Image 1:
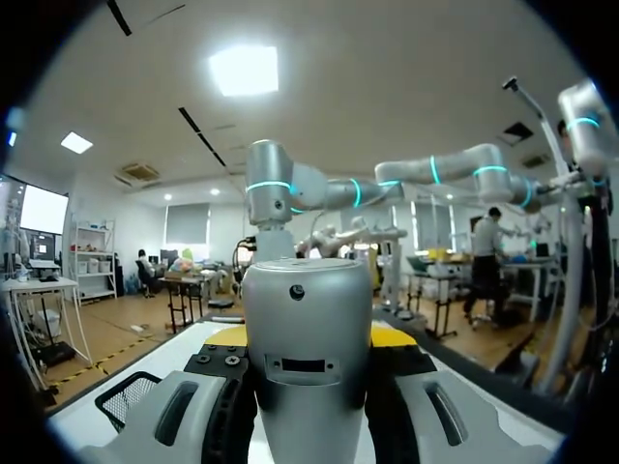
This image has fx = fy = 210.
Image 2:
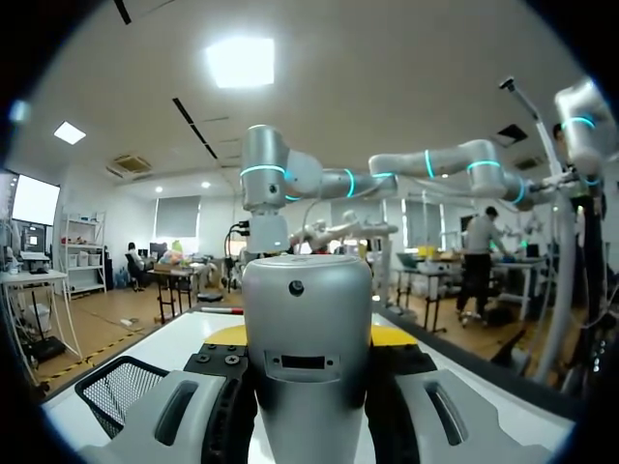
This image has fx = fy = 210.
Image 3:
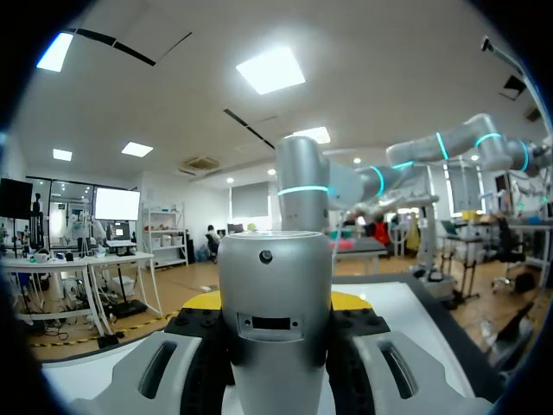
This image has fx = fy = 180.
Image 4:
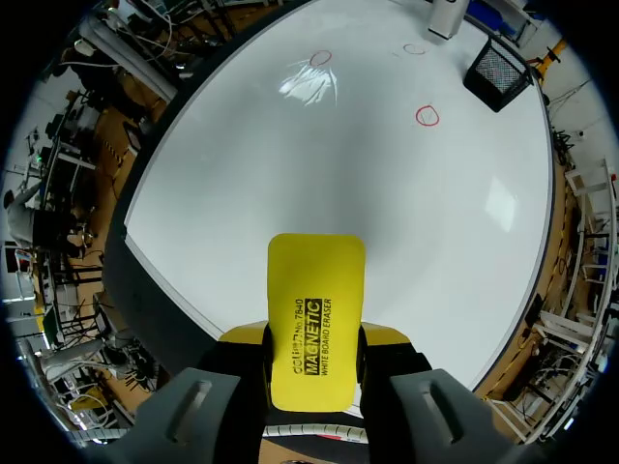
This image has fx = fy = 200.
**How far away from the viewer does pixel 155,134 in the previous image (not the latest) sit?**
Roughly 2.40 metres from the viewpoint.

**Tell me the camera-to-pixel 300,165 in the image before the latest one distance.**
Roughly 0.33 metres.

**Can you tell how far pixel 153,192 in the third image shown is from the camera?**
I'd say 4.06 metres.

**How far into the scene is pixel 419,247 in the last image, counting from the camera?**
Roughly 0.18 metres.

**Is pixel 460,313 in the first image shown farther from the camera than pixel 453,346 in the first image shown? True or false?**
True

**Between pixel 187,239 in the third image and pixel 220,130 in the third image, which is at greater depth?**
Pixel 187,239 in the third image lies farther out.

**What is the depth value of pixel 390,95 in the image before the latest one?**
Maybe 1.80 metres.

